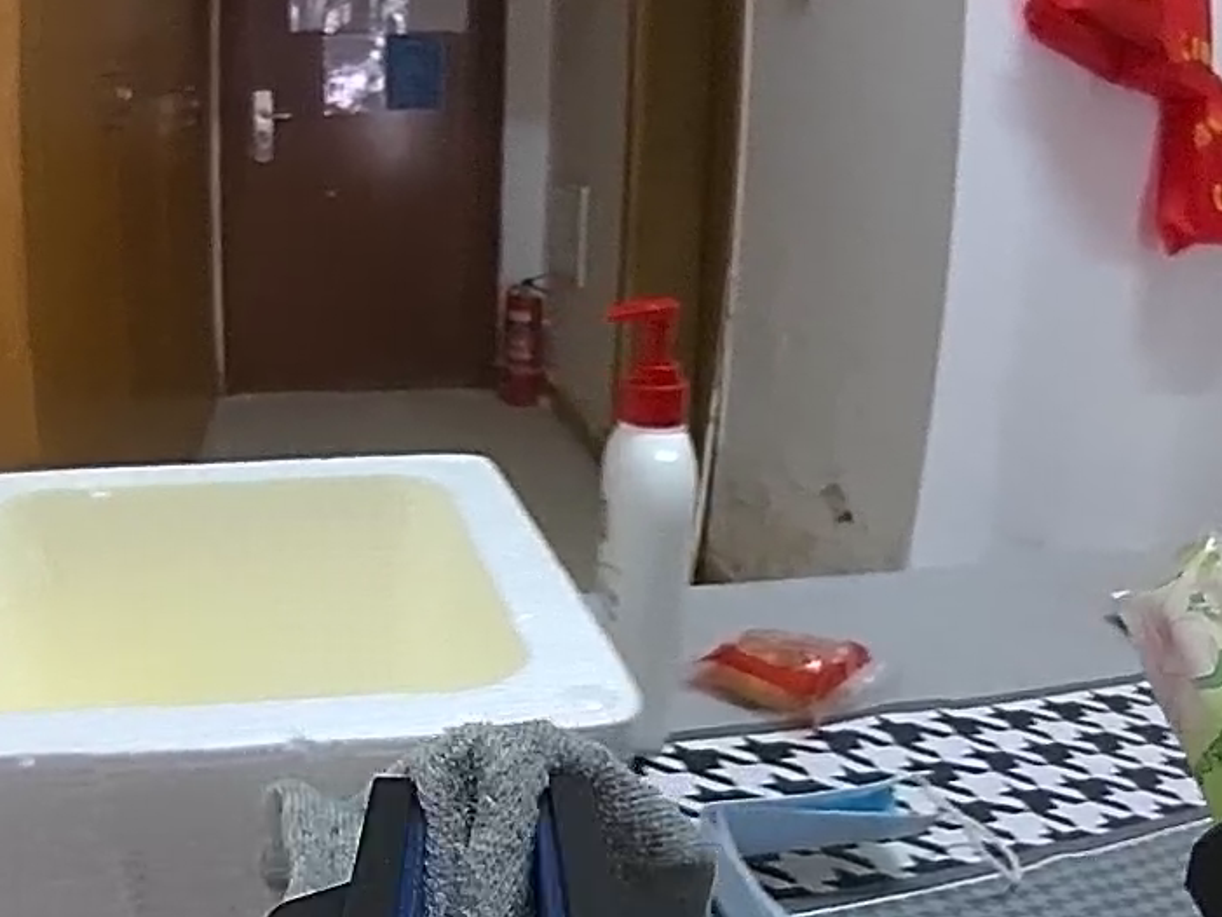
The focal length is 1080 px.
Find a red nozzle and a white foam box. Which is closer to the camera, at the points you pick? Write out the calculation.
Red nozzle: pixel (656, 391), depth ≈ 44.2 cm
White foam box: pixel (27, 767), depth ≈ 18.3 cm
Comparison: 18.3 < 44.2
Answer: white foam box
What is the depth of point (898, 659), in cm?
55.6
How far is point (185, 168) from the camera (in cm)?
294.3
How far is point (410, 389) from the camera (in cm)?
400.3
